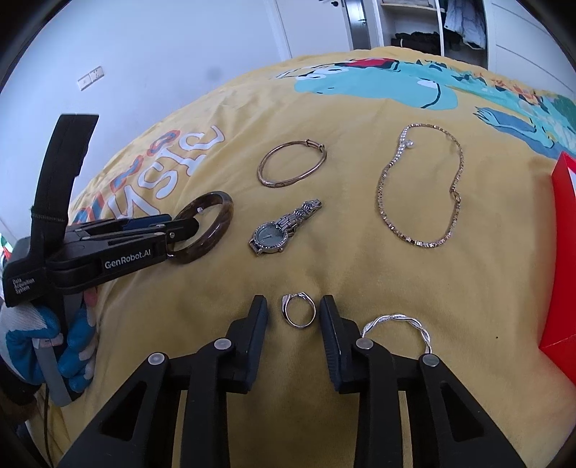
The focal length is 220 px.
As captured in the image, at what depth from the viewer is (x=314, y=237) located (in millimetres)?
139

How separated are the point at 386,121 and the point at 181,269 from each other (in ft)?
0.810

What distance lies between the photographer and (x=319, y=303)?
0.361 feet

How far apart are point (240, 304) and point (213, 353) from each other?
5.2 centimetres

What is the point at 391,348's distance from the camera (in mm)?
89

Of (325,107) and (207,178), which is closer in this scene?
(207,178)

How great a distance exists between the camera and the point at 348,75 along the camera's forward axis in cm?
36.4

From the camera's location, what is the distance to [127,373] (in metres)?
0.098

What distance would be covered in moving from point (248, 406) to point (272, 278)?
0.073 metres

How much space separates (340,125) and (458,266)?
18.7 centimetres

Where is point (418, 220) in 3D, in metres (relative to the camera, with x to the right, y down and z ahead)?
(0.081, -0.016, 0.127)

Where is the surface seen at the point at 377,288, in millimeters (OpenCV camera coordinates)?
(44, 22, 109)

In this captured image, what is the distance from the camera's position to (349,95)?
0.873 feet

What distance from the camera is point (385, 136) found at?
18.6 cm

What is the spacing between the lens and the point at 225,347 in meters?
0.074

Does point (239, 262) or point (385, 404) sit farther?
point (239, 262)

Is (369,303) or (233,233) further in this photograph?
(233,233)

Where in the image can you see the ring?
(298,311)
